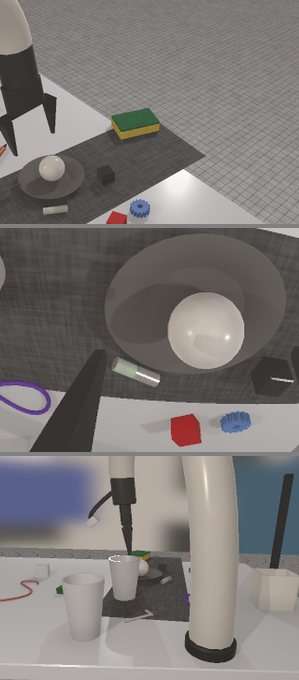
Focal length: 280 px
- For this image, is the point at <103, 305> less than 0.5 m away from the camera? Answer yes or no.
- Yes
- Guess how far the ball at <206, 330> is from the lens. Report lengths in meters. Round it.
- Approx. 0.17 m
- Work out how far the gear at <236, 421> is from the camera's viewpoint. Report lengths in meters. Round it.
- Approx. 0.35 m
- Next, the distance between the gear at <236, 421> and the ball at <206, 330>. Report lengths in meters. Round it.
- Approx. 0.22 m
